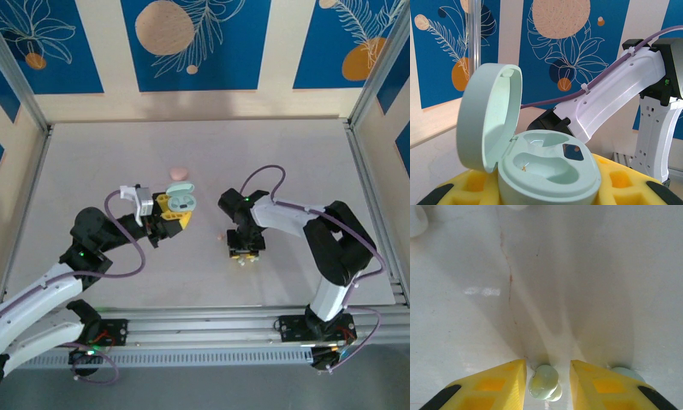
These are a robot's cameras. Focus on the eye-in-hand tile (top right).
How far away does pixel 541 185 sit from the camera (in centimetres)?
6.3

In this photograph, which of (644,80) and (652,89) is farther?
(652,89)

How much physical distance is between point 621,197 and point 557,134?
5.1cm

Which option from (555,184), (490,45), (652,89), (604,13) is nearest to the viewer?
(555,184)

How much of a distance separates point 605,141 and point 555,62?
1.343 ft

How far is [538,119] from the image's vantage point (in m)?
0.268

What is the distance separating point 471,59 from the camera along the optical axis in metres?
0.816

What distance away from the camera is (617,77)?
0.815 ft

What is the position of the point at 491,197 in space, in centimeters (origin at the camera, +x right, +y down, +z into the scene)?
(-2.1, 3.7, 6.4)

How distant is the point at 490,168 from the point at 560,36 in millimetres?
698

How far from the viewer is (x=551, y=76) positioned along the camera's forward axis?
748 mm

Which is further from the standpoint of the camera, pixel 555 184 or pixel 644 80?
pixel 644 80

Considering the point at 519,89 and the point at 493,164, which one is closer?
the point at 493,164

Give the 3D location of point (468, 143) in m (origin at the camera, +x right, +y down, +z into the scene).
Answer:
(-0.031, 0.016, 0.066)

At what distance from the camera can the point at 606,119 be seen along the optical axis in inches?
9.86

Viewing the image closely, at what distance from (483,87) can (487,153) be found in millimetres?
37

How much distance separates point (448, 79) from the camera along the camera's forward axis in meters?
0.723

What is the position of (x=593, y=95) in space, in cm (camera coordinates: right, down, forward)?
(6.8, -1.1, 24.7)

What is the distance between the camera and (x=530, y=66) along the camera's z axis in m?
0.767

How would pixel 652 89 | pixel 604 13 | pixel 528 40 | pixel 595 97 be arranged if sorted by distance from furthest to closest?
pixel 528 40
pixel 604 13
pixel 652 89
pixel 595 97

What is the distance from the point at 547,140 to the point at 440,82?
737mm

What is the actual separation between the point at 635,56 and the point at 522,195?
0.268 m

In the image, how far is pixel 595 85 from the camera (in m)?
0.258
